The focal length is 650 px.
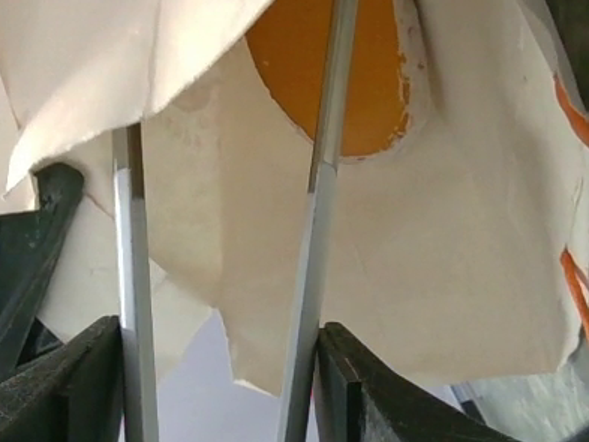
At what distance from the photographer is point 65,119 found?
0.449 feet

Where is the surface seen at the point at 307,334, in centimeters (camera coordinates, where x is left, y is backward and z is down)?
(-0.3, -13.7, 2.4)

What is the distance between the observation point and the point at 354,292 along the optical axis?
225 mm

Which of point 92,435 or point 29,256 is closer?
point 92,435

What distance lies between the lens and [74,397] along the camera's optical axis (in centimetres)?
9.8

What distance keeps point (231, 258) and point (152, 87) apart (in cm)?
11.8

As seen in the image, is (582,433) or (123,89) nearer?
(582,433)

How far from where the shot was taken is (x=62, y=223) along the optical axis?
223mm

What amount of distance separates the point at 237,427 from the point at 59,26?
2.358 ft

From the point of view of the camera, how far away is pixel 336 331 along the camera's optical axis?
130mm

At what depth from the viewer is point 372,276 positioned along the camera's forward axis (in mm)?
226

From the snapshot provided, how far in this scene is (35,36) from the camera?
144 millimetres

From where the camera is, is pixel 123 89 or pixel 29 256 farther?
pixel 29 256

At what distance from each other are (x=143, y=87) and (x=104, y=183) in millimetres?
111

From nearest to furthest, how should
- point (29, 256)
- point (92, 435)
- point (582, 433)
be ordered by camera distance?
1. point (582, 433)
2. point (92, 435)
3. point (29, 256)

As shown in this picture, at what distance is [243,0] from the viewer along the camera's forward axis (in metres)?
0.103

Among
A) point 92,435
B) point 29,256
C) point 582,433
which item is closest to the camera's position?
point 582,433

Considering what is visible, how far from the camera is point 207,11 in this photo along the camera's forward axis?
0.358 ft

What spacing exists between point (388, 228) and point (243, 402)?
606 mm

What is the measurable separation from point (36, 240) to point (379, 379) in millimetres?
161

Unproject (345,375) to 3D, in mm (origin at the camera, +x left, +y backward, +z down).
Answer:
(-8, -105, 25)

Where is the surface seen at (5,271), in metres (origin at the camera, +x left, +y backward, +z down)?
(0.105, -0.227, 0.018)
